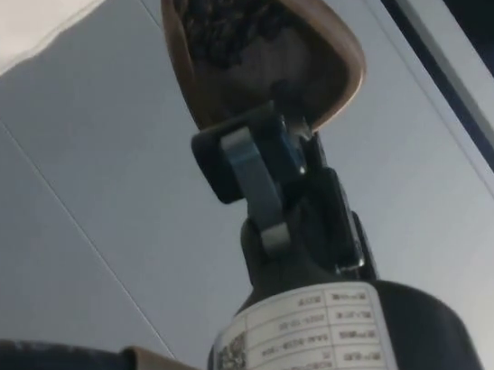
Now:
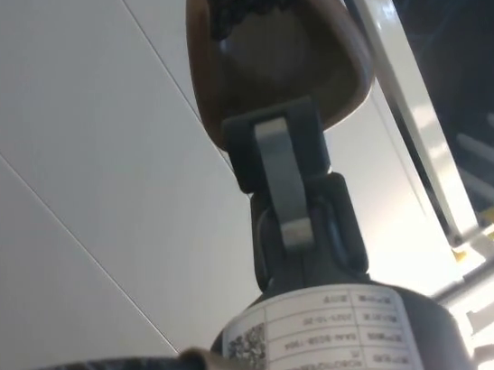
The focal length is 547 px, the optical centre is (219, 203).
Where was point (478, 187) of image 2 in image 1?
out of view
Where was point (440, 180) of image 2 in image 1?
out of view
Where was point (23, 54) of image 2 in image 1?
[168, 217]
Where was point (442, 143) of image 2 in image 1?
out of view
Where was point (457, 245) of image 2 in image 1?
out of view
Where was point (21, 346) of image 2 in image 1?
out of view
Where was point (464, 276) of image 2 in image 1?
out of view
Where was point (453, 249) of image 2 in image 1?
out of view
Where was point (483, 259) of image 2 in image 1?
out of view
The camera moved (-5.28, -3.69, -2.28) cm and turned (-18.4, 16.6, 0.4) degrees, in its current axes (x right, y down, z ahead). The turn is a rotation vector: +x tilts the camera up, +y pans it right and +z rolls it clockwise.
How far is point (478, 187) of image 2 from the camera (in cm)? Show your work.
In image 1: out of view, so can't triangulate
Estimated depth: about 186.7 cm
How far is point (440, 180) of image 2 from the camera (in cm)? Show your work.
In image 1: out of view, so can't triangulate
Estimated depth: about 149.9 cm
